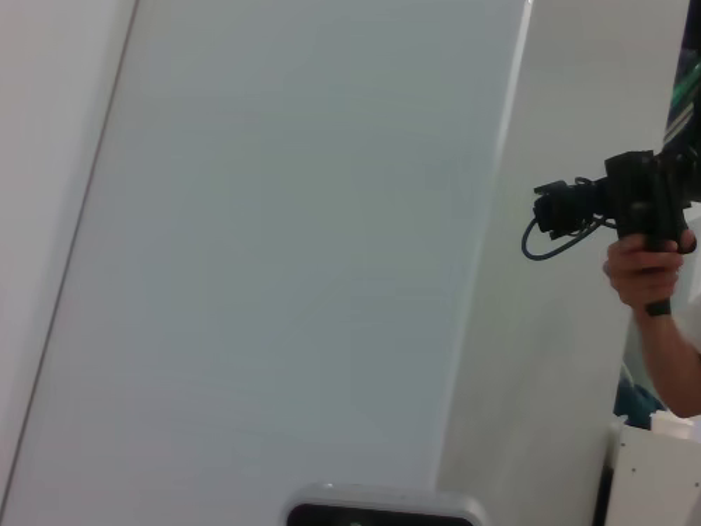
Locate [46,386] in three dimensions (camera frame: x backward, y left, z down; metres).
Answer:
(-0.829, 0.293, 0.119)

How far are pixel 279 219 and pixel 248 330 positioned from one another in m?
0.111

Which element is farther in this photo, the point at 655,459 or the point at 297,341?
the point at 655,459

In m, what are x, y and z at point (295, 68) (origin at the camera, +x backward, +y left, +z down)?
(-0.843, 0.055, -0.194)

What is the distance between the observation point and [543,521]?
1798 mm

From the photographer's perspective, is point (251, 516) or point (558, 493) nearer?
point (251, 516)

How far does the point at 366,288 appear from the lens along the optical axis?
0.814 meters

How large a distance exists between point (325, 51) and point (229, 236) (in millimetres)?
207

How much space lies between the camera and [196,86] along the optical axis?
0.849 meters

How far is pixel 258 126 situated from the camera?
33.07 inches

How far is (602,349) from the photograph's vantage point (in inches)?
72.02

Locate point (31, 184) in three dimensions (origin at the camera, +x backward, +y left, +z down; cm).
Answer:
(-74.9, 27.9, -6.9)

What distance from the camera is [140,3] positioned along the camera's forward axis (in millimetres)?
861

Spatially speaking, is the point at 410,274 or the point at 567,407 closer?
the point at 410,274

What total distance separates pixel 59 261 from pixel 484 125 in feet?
1.412

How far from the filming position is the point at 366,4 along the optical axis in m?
0.844

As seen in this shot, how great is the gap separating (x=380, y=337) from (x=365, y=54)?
0.915 feet

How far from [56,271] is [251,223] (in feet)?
0.630

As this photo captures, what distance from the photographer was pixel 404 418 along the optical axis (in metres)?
0.798

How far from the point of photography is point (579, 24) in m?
1.919

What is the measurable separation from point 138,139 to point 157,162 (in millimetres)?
31
